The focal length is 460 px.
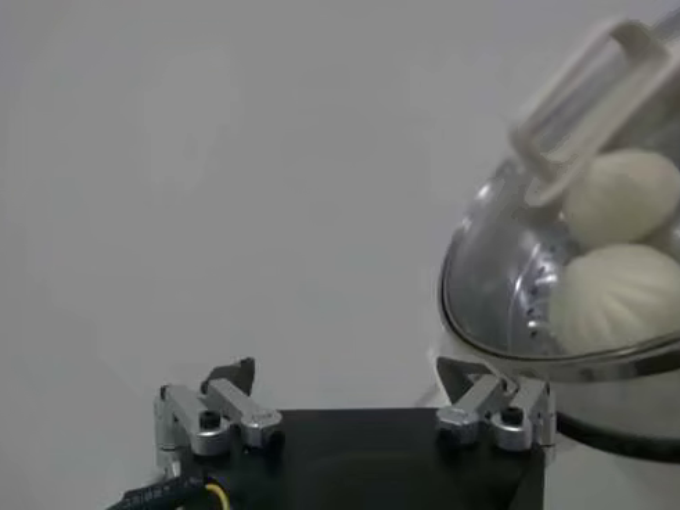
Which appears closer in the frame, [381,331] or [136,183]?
[136,183]

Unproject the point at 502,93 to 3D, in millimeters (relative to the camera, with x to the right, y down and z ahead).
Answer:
(199, -199, 569)

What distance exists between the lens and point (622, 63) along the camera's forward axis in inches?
13.74

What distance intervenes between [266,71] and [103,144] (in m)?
0.226

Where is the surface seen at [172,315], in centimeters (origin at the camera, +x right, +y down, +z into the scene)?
(-23.1, 8.3, 61.4)

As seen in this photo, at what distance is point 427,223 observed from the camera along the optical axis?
0.604m

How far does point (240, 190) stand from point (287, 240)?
0.289 feet

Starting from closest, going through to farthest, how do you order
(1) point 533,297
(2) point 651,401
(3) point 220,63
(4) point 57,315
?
(2) point 651,401 → (1) point 533,297 → (3) point 220,63 → (4) point 57,315

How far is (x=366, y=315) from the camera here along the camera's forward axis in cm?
62.8

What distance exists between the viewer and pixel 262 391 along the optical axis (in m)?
0.645

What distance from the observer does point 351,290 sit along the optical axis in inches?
24.37

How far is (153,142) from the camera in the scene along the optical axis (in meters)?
0.562

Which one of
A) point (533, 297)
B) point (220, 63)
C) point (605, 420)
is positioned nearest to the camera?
point (605, 420)

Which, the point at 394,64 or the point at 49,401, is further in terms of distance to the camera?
the point at 49,401

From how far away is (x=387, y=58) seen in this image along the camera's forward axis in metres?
0.553

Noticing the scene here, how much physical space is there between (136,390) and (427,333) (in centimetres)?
42.2

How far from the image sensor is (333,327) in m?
0.630

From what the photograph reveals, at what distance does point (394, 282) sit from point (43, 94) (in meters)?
0.503

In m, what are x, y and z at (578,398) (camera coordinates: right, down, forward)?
(0.111, 0.067, 0.215)

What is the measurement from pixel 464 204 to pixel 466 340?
13.93 inches

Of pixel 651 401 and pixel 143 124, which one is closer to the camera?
pixel 651 401

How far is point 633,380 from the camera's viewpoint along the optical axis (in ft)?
0.593

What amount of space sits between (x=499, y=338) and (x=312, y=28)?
0.420m
